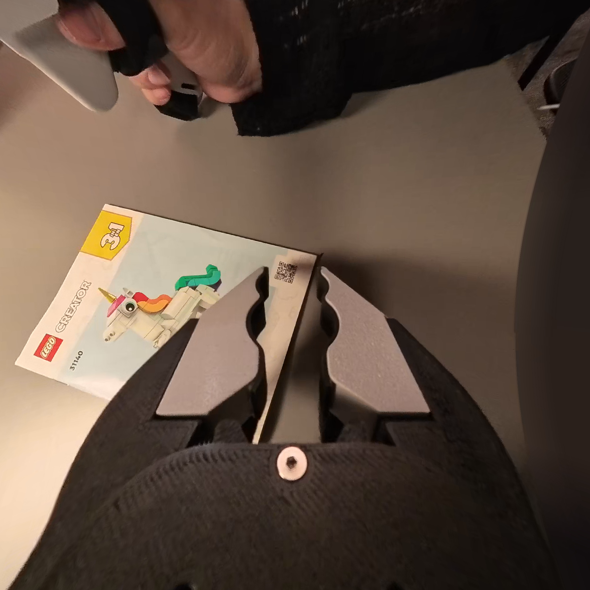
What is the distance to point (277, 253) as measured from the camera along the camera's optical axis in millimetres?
170

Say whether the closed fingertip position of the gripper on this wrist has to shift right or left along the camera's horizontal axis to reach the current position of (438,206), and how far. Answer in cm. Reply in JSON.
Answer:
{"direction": "right", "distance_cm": 9.7}

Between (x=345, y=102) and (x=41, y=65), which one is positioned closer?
(x=41, y=65)

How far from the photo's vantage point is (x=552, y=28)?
0.187 m

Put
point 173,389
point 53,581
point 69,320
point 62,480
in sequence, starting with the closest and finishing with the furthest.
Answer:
point 53,581 → point 173,389 → point 62,480 → point 69,320

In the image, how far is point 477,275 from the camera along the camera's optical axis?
0.153 m

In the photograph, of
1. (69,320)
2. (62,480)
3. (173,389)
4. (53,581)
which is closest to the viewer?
(53,581)

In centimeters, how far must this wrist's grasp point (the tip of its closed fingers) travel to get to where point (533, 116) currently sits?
20.6

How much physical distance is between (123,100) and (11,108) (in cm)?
11.4

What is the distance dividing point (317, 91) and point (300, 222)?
0.103m

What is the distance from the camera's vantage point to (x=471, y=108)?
0.184 meters

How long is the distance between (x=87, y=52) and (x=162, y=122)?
9.8 cm

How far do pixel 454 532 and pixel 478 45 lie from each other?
11.40 inches

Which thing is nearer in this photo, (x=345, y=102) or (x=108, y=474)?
(x=108, y=474)

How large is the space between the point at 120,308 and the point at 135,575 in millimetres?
168

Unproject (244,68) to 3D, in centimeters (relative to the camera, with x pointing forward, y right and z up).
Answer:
(17.4, -3.6, 15.9)

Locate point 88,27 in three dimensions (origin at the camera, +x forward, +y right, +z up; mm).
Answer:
(107, -89, 115)

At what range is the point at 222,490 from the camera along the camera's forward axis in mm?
46

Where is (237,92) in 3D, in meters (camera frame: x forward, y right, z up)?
(0.187, -0.044, 0.153)

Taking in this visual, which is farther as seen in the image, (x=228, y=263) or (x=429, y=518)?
(x=228, y=263)

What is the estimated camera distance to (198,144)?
20.1cm

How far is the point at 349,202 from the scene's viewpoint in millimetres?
175

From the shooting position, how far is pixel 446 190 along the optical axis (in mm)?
170

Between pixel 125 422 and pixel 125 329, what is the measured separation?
129 millimetres

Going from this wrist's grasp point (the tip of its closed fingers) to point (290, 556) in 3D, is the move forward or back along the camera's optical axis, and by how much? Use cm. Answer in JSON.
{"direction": "back", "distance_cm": 11.3}

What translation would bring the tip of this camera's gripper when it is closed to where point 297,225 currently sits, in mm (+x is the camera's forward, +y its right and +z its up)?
(22, 1, 34)

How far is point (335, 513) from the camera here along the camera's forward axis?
1.72 inches
